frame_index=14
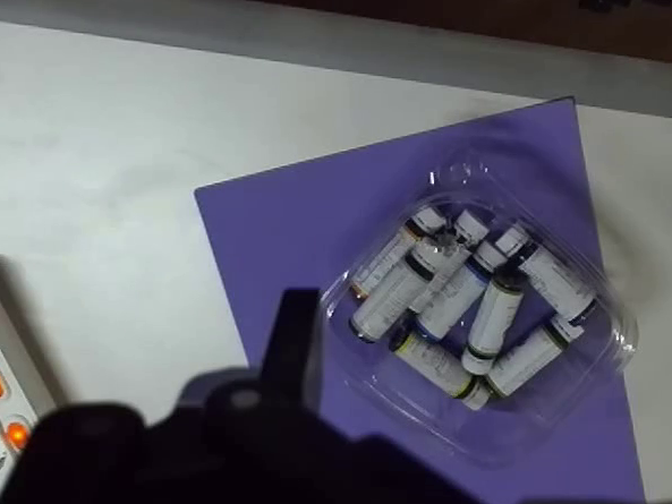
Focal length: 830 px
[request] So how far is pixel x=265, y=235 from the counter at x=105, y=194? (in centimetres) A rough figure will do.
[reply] 11 centimeters
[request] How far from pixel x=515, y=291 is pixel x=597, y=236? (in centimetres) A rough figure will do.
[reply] 8 centimeters
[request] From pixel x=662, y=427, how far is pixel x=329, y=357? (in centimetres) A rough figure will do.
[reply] 26 centimeters
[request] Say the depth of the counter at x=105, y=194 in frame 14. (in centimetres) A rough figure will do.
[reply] 57 centimeters
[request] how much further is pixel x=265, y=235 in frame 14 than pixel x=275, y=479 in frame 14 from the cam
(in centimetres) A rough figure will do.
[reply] 47 centimeters
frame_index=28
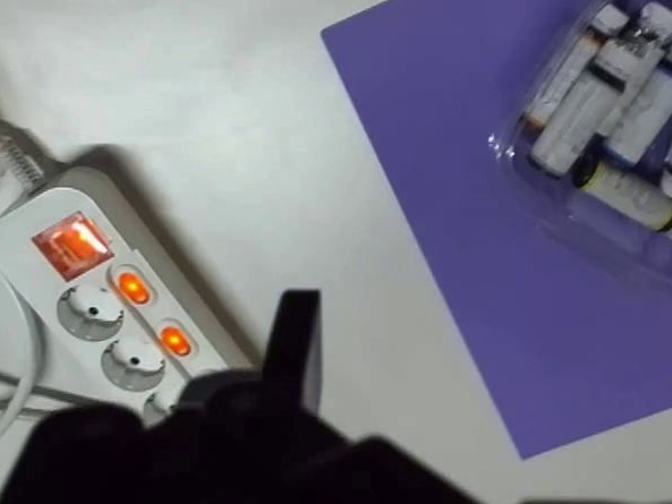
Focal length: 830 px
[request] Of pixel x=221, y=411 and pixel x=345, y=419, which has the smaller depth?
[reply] Pixel x=221, y=411
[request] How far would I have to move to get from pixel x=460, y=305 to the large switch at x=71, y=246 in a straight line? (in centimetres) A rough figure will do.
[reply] 24 centimeters
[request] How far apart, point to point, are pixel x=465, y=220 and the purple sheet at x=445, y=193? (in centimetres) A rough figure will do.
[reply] 2 centimeters
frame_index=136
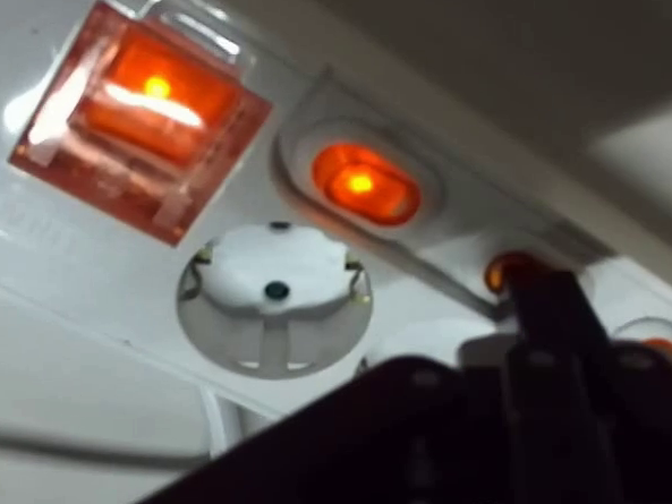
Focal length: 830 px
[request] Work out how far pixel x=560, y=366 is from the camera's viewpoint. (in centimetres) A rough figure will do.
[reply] 12 centimeters
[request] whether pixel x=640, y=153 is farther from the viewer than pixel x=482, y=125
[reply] Yes
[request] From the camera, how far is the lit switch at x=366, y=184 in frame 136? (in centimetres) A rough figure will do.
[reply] 15 centimeters
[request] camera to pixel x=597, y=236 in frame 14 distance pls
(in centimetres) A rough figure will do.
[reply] 56 centimeters
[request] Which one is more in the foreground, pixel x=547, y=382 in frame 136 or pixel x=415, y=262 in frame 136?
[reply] Pixel x=547, y=382 in frame 136
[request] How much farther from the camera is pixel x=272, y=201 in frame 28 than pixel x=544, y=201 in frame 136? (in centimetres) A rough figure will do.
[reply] 35 centimeters
